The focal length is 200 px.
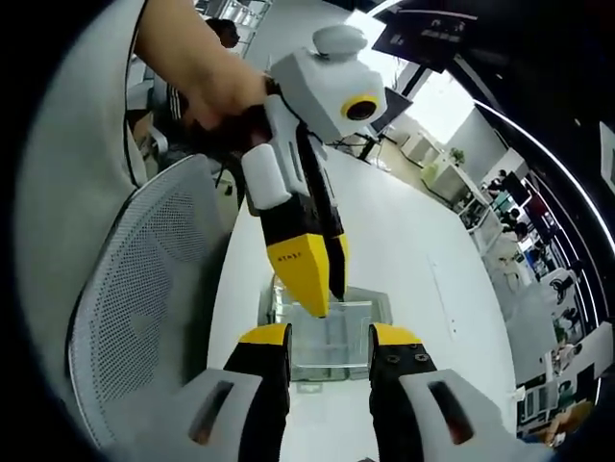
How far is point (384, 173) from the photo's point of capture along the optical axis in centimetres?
88.5

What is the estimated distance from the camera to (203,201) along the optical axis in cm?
26.6

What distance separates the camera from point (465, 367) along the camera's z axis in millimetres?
382

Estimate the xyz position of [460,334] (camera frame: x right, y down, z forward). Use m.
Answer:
(0.417, 0.306, 0.456)

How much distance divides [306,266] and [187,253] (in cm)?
24.5

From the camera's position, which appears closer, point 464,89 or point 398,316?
point 398,316

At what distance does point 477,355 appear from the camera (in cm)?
43.0

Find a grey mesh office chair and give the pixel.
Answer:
(144, 289)

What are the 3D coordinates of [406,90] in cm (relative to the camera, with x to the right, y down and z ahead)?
(40.8, -69.9, 75.0)

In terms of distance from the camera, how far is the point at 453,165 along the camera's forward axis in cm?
329.4

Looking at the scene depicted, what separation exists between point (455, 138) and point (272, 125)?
5968 mm

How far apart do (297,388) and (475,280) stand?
879 millimetres

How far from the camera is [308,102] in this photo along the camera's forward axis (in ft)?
0.34

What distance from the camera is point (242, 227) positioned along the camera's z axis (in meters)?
0.37

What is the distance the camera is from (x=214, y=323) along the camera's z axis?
245 mm

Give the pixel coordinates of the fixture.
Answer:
(336, 332)

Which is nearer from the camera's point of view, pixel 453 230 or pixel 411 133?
pixel 453 230

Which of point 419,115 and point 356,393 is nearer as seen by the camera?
point 356,393

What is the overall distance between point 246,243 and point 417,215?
26.79 inches
